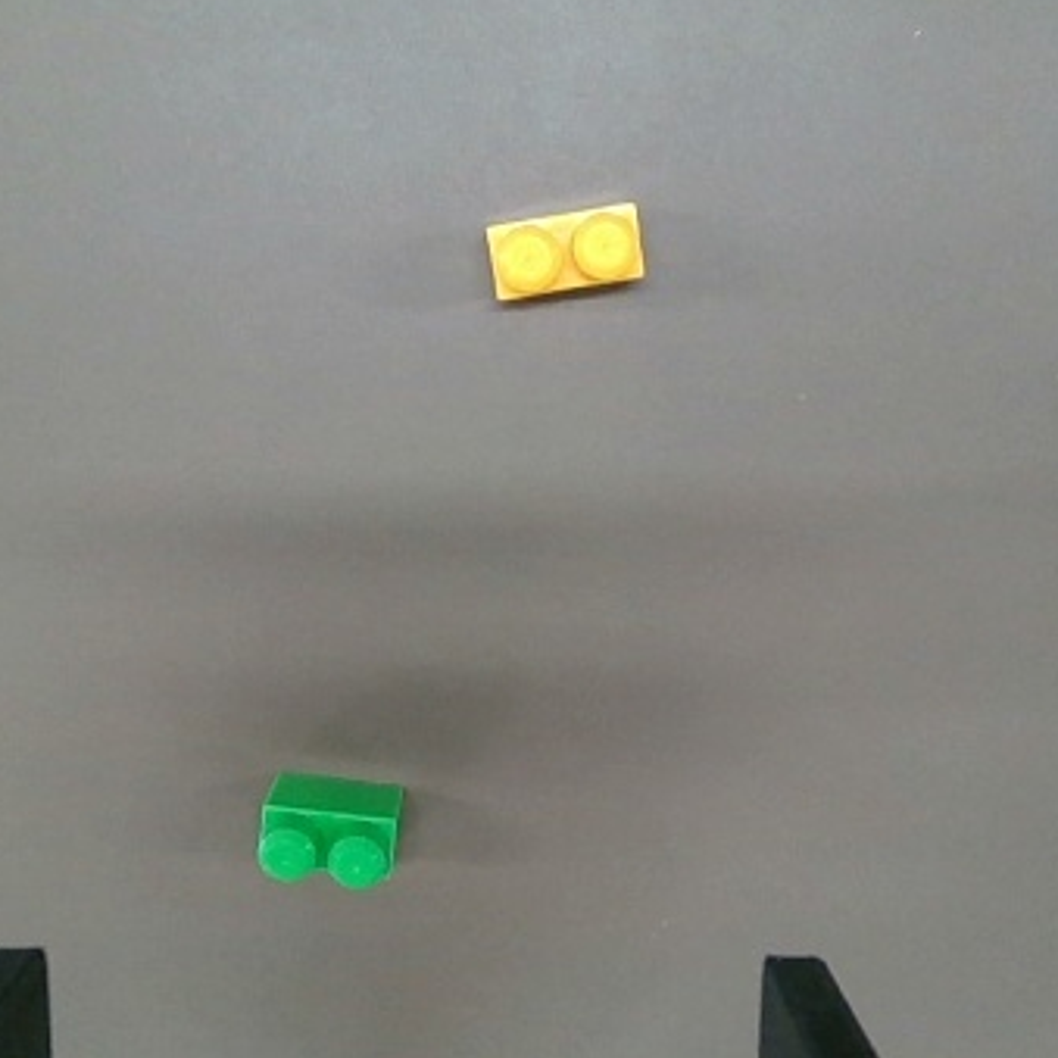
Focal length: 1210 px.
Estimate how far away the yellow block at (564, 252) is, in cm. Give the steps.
Real span ~ 6.4 cm
Endpoints: (491, 264), (642, 241)
Apparent span = sqrt((642 - 491)**2 + (264 - 241)**2) = 153 px
Depth = focal length * real span / apparent span = 1210 * 6.4 / 153 = 50.6 cm
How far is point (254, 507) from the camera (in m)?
0.546
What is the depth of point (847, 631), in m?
0.559
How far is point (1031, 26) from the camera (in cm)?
49.8
